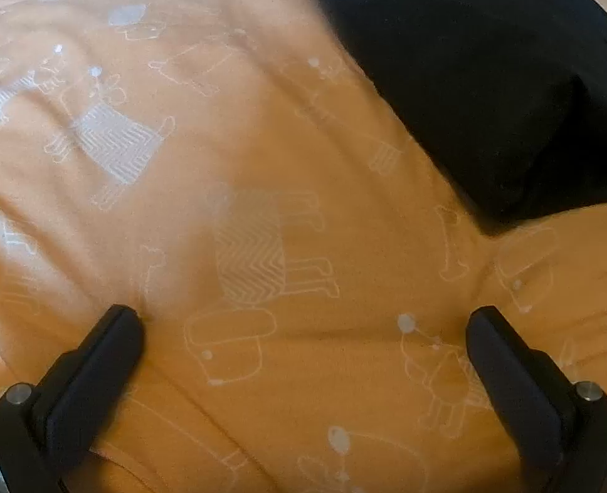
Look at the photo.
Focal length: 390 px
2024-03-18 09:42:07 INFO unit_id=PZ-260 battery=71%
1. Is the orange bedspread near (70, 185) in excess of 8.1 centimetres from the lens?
Yes
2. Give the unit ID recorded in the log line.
PZ-260
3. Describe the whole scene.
A orange fabric printed with pale line drawings of dogs fills most of the view. A black cloth item lies on it at the top right, and two dark gripper fingers reach in from the lower left and lower right.
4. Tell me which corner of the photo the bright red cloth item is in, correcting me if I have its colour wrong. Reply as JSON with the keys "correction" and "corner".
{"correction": "The cloth item is black, not bright red.", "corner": "top right"}
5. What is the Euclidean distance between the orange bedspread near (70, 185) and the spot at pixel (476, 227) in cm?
14.4 centimetres
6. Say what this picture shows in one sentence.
Two dark gripper fingers are over an orange fabric with pale dog drawings, with a black cloth item lying near the top right.
